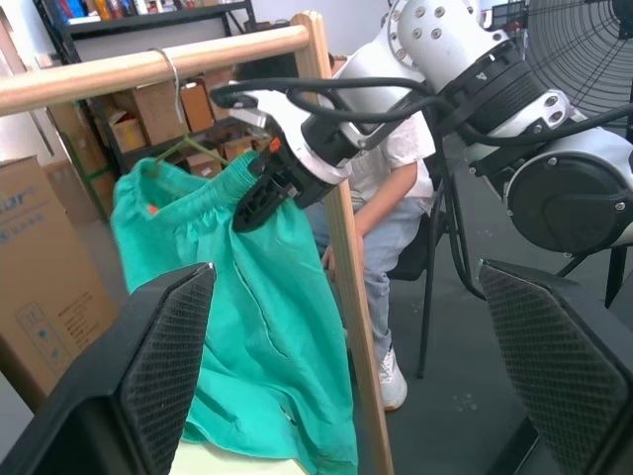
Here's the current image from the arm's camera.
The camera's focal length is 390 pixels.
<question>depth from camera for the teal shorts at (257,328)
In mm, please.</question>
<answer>324mm.</answer>
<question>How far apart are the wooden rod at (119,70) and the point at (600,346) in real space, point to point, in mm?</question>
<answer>344mm.</answer>
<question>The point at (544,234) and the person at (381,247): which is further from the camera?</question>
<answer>The person at (381,247).</answer>
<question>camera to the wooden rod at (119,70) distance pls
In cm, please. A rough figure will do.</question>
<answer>30cm.</answer>
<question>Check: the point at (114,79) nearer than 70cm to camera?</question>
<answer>Yes.</answer>
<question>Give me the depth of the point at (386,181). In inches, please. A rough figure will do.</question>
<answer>39in.</answer>
